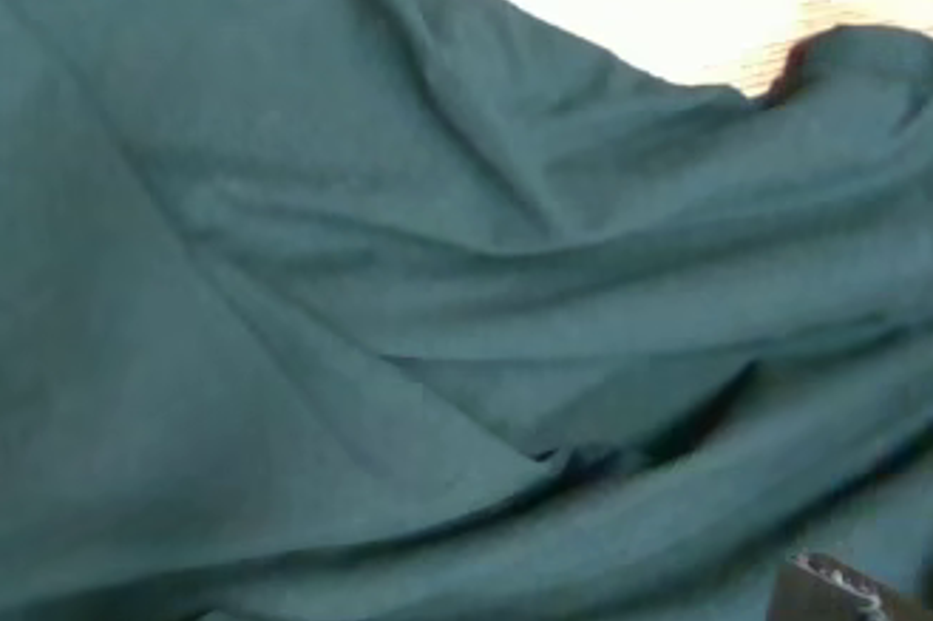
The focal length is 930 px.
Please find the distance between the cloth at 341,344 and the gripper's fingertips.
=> 0.239 meters
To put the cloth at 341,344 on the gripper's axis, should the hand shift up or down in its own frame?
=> down
